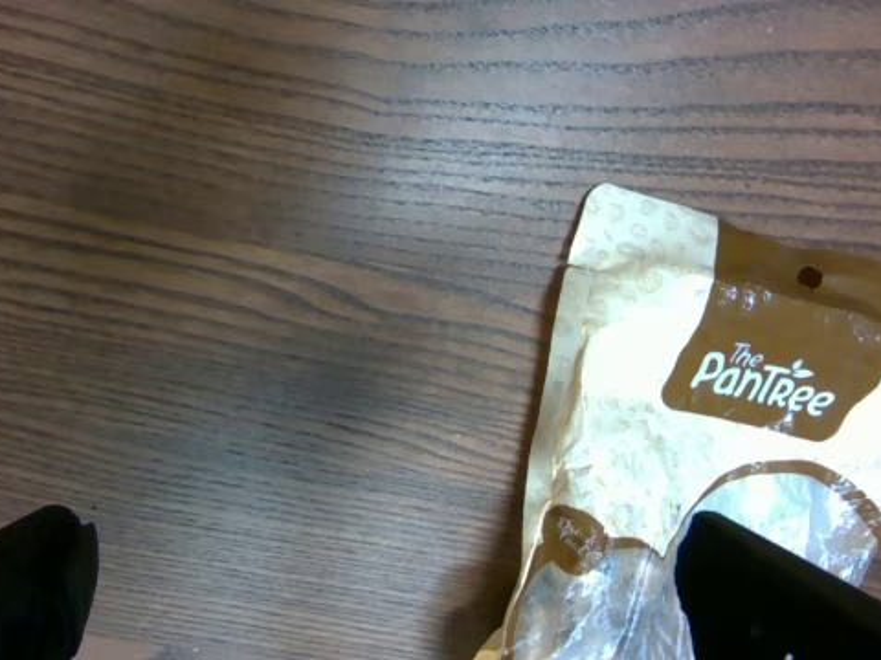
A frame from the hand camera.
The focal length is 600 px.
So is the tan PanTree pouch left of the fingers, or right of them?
right
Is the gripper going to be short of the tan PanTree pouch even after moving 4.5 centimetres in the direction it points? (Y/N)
Y
